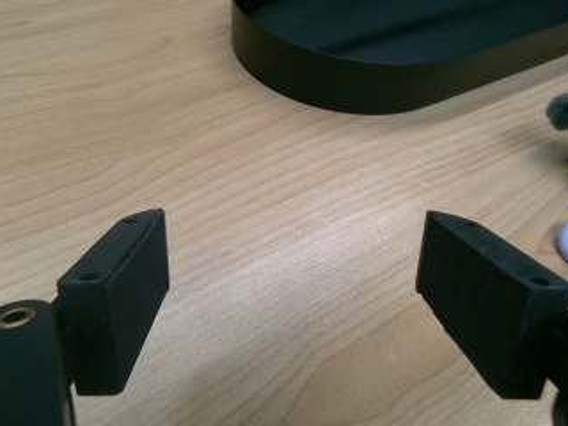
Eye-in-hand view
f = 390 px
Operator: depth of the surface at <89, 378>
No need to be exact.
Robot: 0.07 metres
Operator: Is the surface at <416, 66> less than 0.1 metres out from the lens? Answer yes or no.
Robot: no
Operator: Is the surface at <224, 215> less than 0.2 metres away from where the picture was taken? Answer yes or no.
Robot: yes
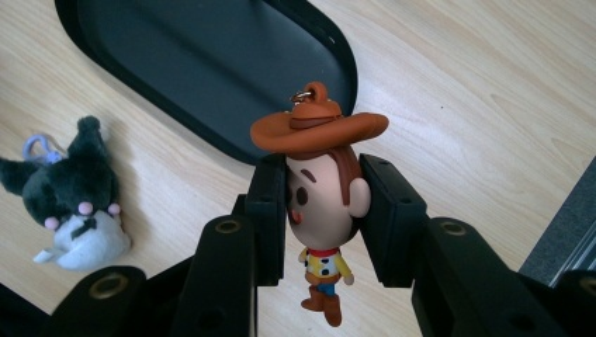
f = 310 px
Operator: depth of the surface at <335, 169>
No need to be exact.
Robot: 0.09 metres
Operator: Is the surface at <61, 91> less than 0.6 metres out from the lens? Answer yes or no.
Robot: yes
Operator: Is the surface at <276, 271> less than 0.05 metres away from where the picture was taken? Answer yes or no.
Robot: no
